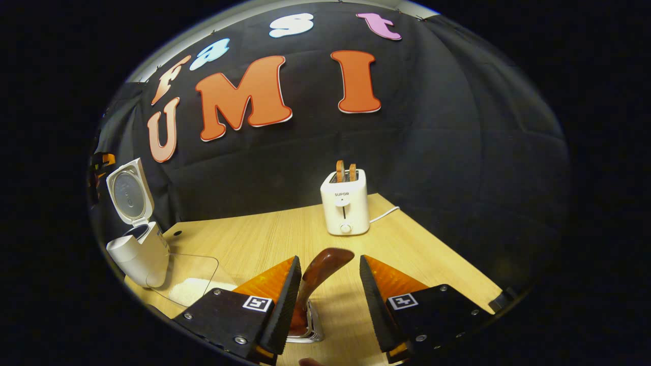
Q: What is the depth value of the wooden table at pixel (x=422, y=254)? No need to be exact.
A: Around 0.34 m
Q: What's the distance to the spot at (x=413, y=103) from the camera position? No need to be exact.
A: Around 0.54 m
Q: How far do you reckon the spot at (x=325, y=139) is from the wooden table at pixel (x=422, y=254)? No need to be exact.
A: Around 0.54 m
Q: Tell me how far into the scene the spot at (x=270, y=255) sits, measured from the camera. No need to be exact.
A: Around 0.44 m
Q: Need depth of the spot at (x=433, y=134) from the camera. No need to be exact.
A: Around 0.56 m
Q: Camera-to-spot at (x=446, y=108) range? No need to be exact.
A: Around 0.47 m
Q: What's the distance to the spot at (x=381, y=152) from the camera position? No need to be exact.
A: Around 0.65 m
Q: How far back from the lens is the spot at (x=245, y=186)? No need to be exact.
A: Around 0.65 m
